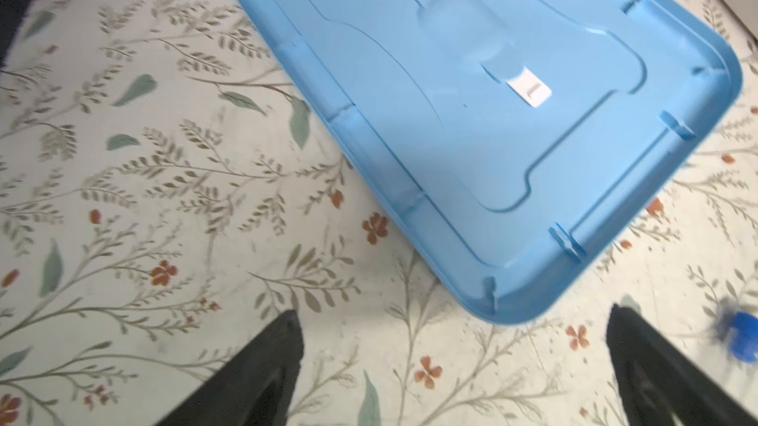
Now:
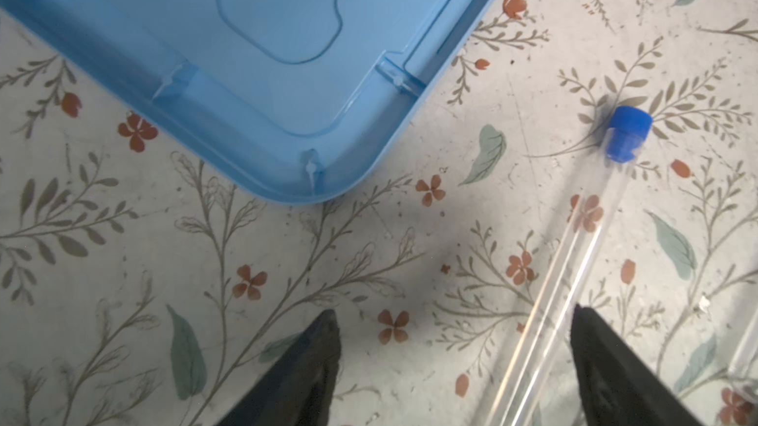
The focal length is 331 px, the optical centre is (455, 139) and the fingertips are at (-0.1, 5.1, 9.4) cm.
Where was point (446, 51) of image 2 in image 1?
[609, 232]
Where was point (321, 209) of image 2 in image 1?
[491, 328]
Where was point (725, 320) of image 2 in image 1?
out of view
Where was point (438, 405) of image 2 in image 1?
out of view
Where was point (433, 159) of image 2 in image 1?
[582, 311]
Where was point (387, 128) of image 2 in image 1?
[553, 278]
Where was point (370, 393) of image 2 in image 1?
out of view
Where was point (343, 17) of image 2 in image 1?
[531, 186]
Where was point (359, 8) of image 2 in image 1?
[544, 183]
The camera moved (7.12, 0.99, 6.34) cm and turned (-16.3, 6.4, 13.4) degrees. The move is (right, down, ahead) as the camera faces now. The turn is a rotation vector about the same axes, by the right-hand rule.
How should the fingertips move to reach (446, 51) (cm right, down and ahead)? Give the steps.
In image 1: (609, 232)
Lens distortion: small
With the camera's turn undone = (609, 232) rotated by (16.3, -6.4, -13.4) degrees = (569, 103)
Shift in x = 569 − 446 = 123 px
Pixels from centre = 569 − 455 = 114 px
Depth = (focal length × move right − pixels from centre × move ahead) ÷ shift = (331 × 7.12 − 114 × 6.34) ÷ 123 = (2356.72 − 722.76) ÷ 123 = 1633.96 ÷ 123 = 13.3 cm
Right of the camera ≈ -0.4 cm
Down from the camera ≈ -3.3 cm
From the fingertips = (right, down, depth) − fingertips = (-0.4, -3.3, 13.3) − (-0.1, 5.1, 9.4) = (-0.3, -8.4, 3.9) cm
Would closing now pinch that exact spot? no
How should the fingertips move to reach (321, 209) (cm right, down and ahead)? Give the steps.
In image 1: (491, 328)
Lens distortion: small
With the camera's turn undone = (491, 328) rotated by (16.3, -6.4, -13.4) degrees = (480, 210)
Shift in x = 480 − 321 = 159 px
Pixels from centre = 480 − 455 = 25 px
Depth = (focal length × move right − pixels from centre × move ahead) ÷ shift = (331 × 7.12 − 25 × 6.34) ÷ 159 = (2356.72 − 158.5) ÷ 159 = 2198.22 ÷ 159 = 13.8 cm
Right of the camera = (x − centre x) × depth ÷ focal length = (321 − 455) × 13.8 ÷ 331 = -5.6 cm
Down from the camera = (y − centre y) × depth ÷ focal length = (209 − 139) × 13.8 ÷ 331 = 2.9 cm
From the fingertips = (right, down, depth) − fingertips = (-5.6, 2.9, 13.8) − (-0.1, 5.1, 9.4) = (-5.5, -2.2, 4.4) cm
Would closing now pinch that exact spot? no
